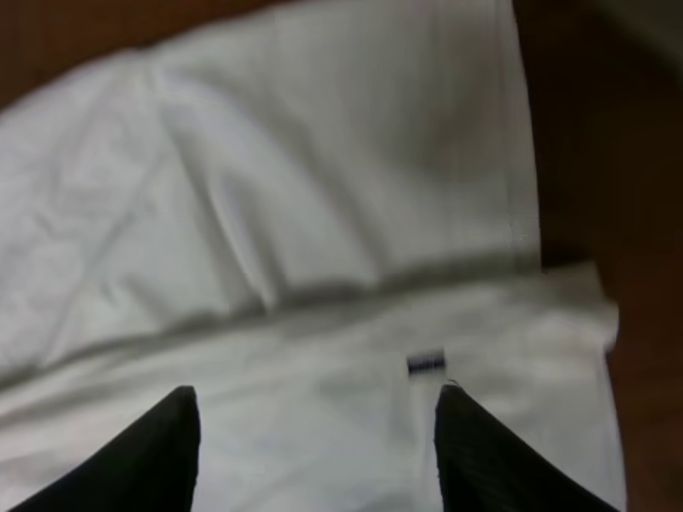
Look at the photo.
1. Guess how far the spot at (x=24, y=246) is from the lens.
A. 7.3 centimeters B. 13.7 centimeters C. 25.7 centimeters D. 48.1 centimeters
C
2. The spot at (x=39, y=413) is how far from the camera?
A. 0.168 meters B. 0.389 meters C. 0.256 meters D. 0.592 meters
C
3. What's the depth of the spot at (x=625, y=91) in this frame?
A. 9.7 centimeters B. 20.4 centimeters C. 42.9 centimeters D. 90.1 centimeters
B
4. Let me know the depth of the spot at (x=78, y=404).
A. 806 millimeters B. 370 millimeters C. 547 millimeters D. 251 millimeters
D
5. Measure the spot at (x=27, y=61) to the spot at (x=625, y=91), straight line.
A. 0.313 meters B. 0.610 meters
A
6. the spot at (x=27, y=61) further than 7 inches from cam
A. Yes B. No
A
